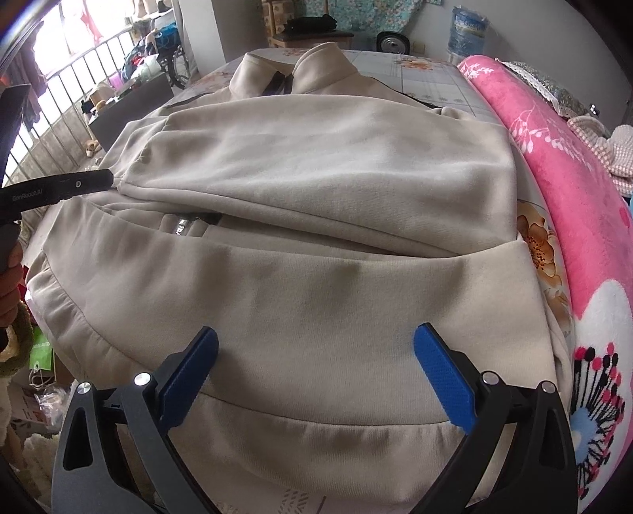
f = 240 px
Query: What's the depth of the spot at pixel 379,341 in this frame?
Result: 11.3 cm
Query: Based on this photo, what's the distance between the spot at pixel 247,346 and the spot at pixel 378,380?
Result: 6.6 cm
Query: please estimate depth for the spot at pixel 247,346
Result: 11.5 cm
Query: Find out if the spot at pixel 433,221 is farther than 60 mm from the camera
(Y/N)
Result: Y
